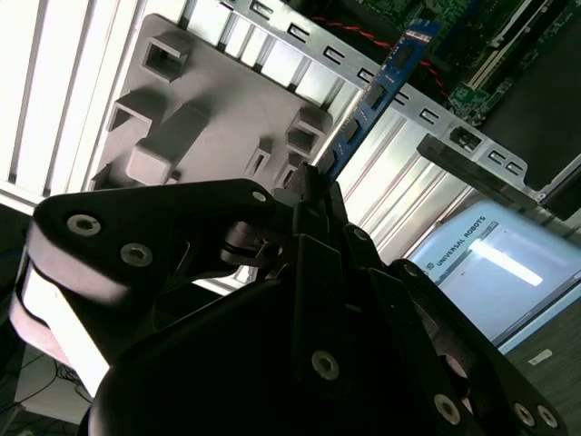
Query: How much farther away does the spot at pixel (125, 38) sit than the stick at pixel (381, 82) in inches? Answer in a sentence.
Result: The spot at pixel (125, 38) is farther by 7.8 in.
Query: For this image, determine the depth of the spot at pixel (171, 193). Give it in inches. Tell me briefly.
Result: Approximately 3.8 in.
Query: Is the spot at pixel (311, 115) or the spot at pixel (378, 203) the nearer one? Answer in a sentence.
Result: The spot at pixel (311, 115) is nearer.
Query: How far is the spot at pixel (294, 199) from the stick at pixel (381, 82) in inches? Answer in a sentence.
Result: I'd say 2.4 in.
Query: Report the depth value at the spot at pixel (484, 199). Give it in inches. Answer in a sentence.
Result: Its depth is about 15.9 in.
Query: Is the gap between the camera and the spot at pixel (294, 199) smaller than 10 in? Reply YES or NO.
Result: YES
